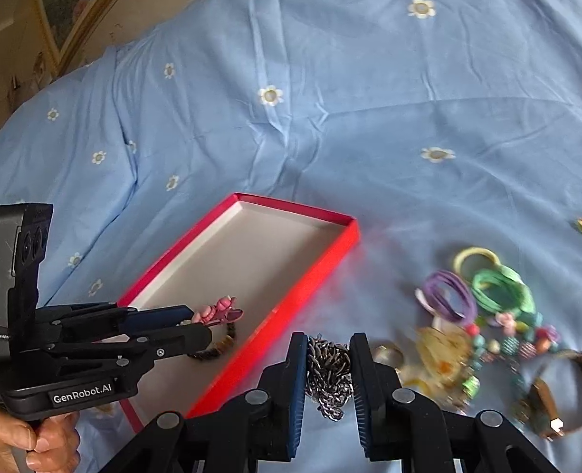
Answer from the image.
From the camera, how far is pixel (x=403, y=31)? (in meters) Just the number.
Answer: 0.384
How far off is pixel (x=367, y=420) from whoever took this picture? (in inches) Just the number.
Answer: 2.5
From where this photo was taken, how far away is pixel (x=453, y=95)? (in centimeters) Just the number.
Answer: 36.1
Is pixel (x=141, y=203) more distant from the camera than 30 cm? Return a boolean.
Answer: true
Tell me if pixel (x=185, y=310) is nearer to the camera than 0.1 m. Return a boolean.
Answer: false
